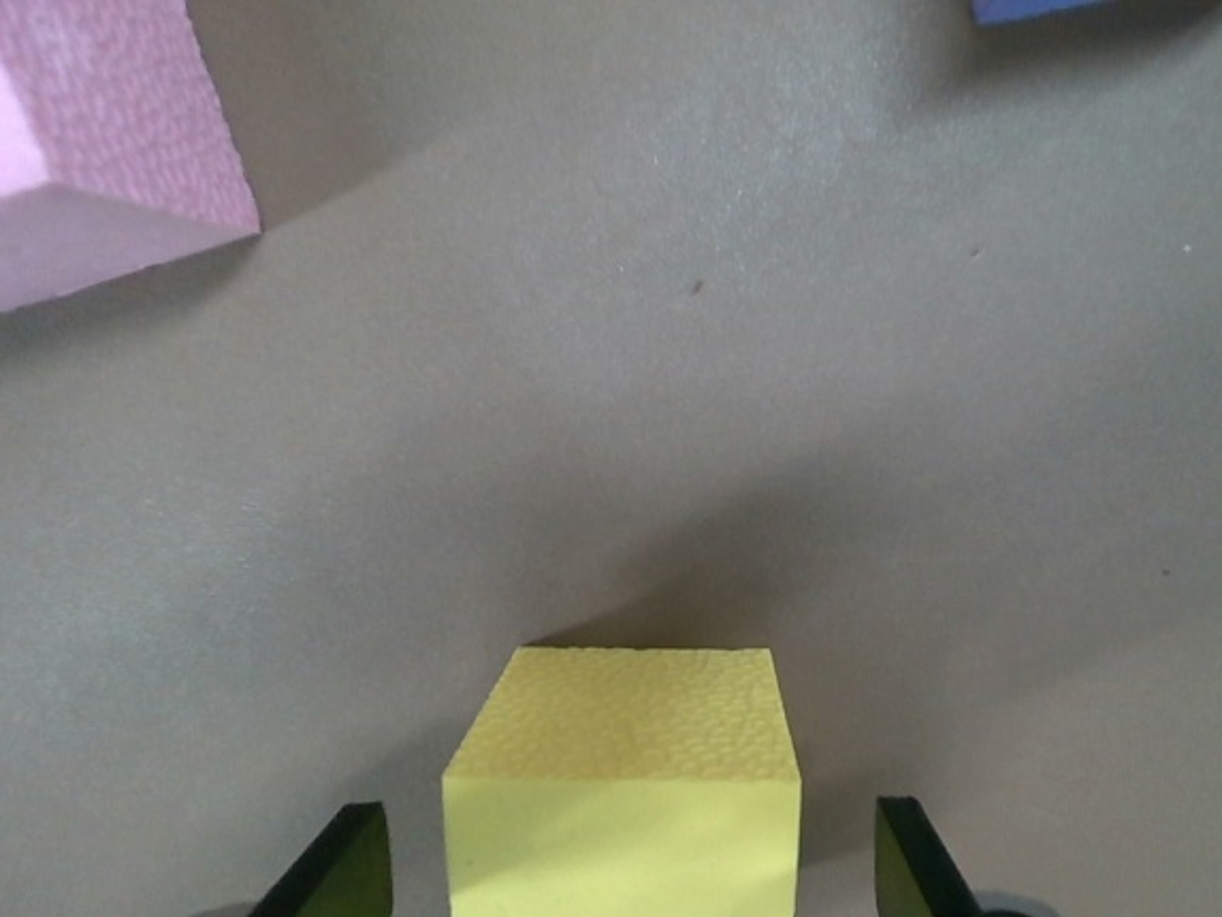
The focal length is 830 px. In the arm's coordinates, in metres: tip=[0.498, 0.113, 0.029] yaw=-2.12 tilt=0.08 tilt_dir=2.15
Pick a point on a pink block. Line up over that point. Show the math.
Pink block: pixel (120, 165)
Going straight down, the gripper lands at: (633, 815)
Gap right in the picture ≈ -0.084 m
Gap up in the picture ≈ 0.122 m
Picture right, in the arm's axes = (cos(yaw), sin(yaw)) = (cos(-2.12), sin(-2.12)) = (-0.522, -0.853)
Picture up, in the arm's axes = (-sin(yaw), cos(yaw)) = (0.853, -0.522)
Move = gap right * picture right + gap up * picture up = -0.084 * (-0.522, -0.853) + 0.122 * (0.853, -0.522) = (0.148, 0.008) m
Goal = tip + move = (0.498, 0.113) + (0.148, 0.008) = (0.646, 0.121) m
Length of the move = sqrt(0.148^2 + 0.008^2) = 0.148 m
Lined up to begin with (within 0.02 m)? 0.148 >= 0.02, so no
